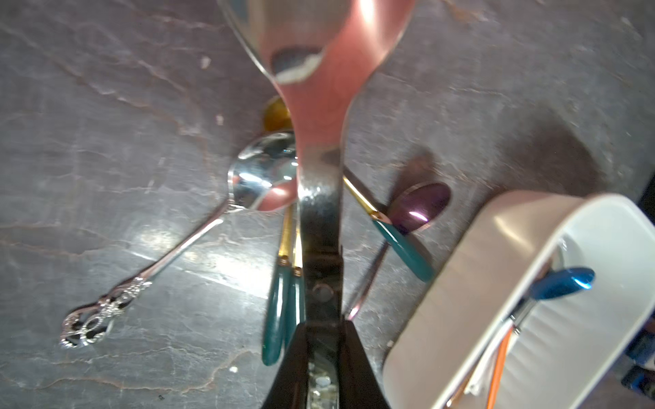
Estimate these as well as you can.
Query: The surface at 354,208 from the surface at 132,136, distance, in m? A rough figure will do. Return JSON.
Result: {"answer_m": 0.15}
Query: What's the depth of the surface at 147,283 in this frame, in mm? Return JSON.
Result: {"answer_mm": 153}
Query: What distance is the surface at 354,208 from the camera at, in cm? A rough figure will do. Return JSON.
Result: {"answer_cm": 18}
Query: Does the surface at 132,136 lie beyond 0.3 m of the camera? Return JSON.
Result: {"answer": false}
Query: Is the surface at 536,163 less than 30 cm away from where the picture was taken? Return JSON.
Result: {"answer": true}
